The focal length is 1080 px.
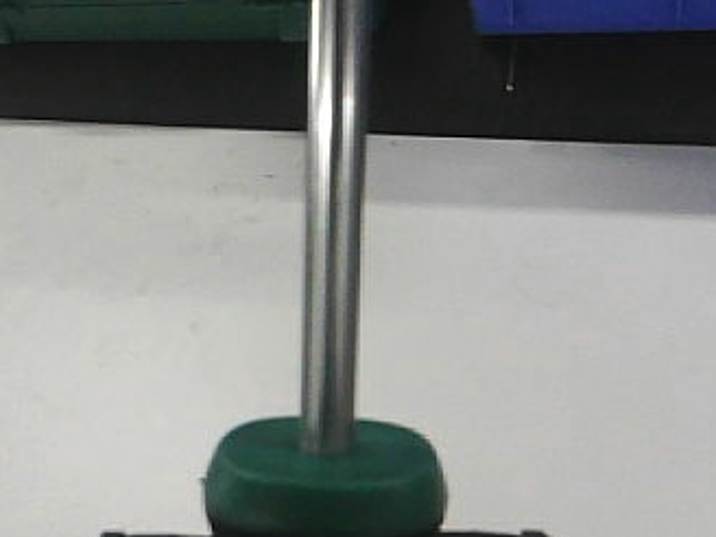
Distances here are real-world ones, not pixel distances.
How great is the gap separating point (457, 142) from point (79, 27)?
0.940 feet

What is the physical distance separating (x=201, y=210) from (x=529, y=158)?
0.216 m

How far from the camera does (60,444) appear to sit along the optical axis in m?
0.608

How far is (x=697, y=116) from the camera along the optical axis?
680 mm

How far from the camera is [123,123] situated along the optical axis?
0.791 m

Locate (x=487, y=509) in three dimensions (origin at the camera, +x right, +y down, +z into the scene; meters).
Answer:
(0.065, 0.121, 0.538)

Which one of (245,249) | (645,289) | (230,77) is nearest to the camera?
(645,289)

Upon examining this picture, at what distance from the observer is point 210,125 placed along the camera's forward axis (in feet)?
2.529

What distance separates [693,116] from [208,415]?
347 millimetres

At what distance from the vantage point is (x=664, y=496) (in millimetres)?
528

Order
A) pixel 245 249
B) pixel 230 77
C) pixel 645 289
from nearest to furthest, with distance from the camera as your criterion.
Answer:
pixel 645 289
pixel 245 249
pixel 230 77

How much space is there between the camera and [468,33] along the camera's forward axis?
2.404 feet

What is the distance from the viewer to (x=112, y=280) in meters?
0.689

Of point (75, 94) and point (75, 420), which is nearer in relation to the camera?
point (75, 420)

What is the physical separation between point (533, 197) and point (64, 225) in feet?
1.024

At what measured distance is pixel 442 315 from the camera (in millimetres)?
627

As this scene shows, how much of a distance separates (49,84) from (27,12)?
0.174 feet

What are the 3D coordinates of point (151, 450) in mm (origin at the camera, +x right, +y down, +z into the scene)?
(-115, 102, 594)

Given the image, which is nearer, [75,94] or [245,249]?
[245,249]

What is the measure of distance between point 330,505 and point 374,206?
23.20 inches

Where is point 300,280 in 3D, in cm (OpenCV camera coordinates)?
(-3.5, 0.7, 64.9)

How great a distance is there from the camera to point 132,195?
0.739 m

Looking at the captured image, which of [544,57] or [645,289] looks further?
[544,57]
